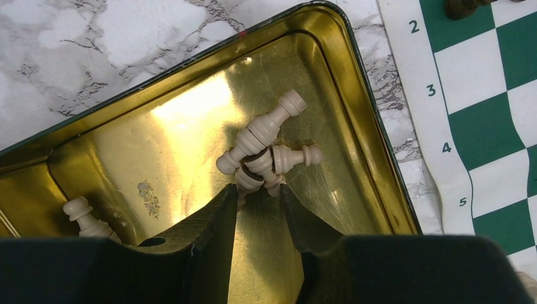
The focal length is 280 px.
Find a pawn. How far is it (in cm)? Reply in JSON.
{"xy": [287, 158], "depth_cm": 14.6}
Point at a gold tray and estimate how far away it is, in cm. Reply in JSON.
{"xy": [127, 155], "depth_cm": 15.7}
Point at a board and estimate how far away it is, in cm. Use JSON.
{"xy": [467, 58], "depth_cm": 15.5}
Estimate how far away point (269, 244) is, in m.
0.17
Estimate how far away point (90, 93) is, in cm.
15.2
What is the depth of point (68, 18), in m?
0.14
